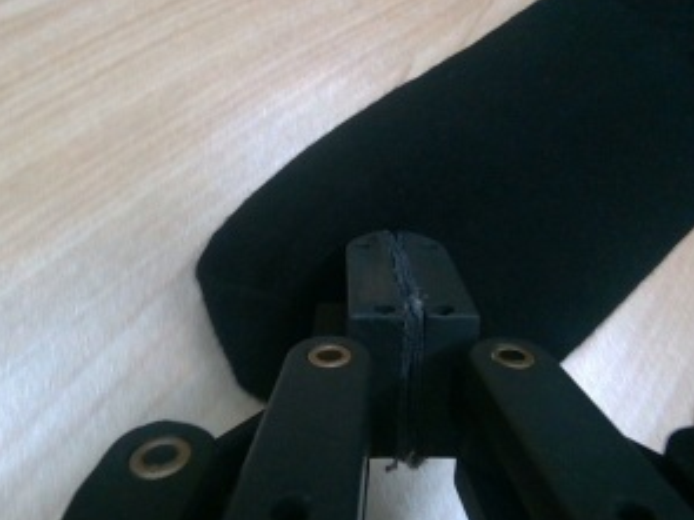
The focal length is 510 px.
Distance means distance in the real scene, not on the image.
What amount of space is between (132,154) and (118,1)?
5.0 centimetres

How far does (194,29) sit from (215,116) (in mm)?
30

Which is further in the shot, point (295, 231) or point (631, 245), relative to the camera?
point (631, 245)

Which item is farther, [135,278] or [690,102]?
[690,102]

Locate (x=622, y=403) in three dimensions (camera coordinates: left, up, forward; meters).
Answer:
(-0.061, -0.032, 0.113)

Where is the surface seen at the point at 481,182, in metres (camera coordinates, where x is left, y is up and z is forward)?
(-0.030, 0.018, 0.116)

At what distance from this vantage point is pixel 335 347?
2.90 inches

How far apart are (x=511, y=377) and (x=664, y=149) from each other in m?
0.112

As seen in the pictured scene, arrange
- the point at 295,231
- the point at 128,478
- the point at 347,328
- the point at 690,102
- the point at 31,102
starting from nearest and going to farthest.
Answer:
the point at 128,478 < the point at 347,328 < the point at 295,231 < the point at 31,102 < the point at 690,102

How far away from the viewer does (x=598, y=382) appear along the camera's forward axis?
11.4cm

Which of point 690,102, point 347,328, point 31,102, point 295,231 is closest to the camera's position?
point 347,328

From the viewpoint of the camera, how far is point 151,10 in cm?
13.7

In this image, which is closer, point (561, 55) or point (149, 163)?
point (149, 163)

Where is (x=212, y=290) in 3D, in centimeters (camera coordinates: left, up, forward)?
(2.6, -0.6, 9.9)

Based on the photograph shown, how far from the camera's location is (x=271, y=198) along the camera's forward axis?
4.39 inches

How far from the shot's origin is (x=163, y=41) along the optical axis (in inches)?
5.27

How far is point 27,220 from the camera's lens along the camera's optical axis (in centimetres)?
10.9

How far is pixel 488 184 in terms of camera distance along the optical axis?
11.6 centimetres

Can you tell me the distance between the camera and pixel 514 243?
10.8 cm

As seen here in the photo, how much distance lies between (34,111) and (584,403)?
130mm

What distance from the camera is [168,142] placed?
122mm

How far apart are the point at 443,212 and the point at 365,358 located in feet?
0.161
